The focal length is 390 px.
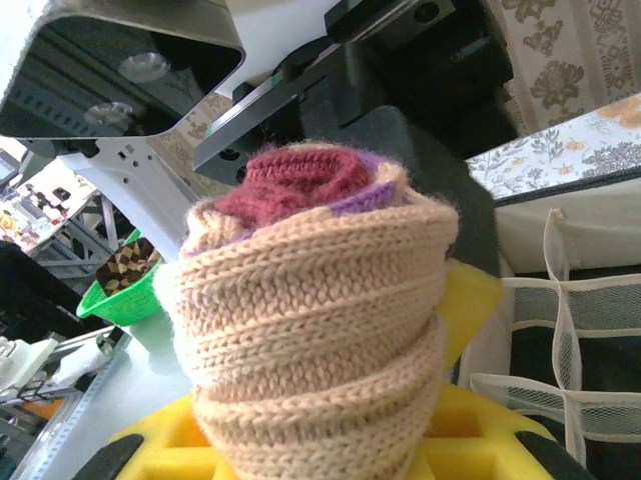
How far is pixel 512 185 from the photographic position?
0.496 metres

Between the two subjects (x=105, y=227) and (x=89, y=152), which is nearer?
(x=89, y=152)

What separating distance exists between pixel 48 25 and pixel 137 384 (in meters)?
0.708

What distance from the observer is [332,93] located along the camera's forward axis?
0.102 meters

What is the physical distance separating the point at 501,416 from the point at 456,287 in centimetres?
2.6

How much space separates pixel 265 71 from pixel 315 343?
0.115 m

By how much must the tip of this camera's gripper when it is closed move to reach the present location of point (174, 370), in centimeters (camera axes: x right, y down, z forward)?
(-24.1, 17.6, 53.4)

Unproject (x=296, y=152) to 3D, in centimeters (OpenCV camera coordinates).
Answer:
(-0.4, -1.4, 6.1)

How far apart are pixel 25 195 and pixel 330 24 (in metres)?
3.274

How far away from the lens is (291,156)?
61 mm

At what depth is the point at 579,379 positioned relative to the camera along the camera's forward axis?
283 mm

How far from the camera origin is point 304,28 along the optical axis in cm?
11.9

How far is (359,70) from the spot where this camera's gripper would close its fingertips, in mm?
79

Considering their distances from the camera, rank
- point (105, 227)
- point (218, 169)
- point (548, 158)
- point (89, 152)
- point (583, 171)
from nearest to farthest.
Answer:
point (218, 169) → point (89, 152) → point (583, 171) → point (548, 158) → point (105, 227)

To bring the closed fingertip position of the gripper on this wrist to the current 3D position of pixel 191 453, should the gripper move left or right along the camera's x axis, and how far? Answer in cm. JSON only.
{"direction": "left", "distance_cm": 2.1}

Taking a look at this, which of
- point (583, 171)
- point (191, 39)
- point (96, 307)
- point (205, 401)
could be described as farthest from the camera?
point (96, 307)

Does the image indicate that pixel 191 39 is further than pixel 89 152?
No

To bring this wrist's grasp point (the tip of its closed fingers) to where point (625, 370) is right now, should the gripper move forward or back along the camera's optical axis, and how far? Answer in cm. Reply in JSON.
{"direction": "forward", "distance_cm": 17.9}

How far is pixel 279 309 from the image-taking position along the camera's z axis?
1.95 inches

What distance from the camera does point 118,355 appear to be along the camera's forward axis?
2.548 ft

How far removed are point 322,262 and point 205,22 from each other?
0.064 metres

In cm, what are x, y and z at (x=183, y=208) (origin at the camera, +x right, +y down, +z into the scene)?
(-14.9, -3.3, 41.5)

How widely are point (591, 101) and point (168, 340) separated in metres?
0.793

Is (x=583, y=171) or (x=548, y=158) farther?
(x=548, y=158)

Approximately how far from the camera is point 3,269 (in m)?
1.844

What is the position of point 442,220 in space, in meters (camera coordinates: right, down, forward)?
(0.018, -0.003, 0.058)

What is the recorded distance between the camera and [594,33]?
0.514 meters
